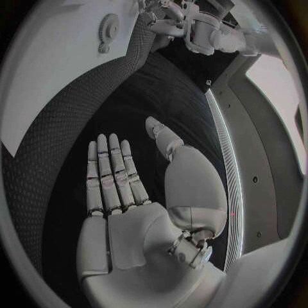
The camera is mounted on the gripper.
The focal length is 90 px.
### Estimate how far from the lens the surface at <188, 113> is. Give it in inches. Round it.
39 in from the camera.

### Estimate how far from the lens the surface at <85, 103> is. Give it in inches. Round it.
7 in from the camera.

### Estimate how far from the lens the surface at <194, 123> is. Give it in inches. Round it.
39 in from the camera.

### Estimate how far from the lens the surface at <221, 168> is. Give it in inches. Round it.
42 in from the camera.

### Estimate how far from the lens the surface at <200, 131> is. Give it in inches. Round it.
41 in from the camera.

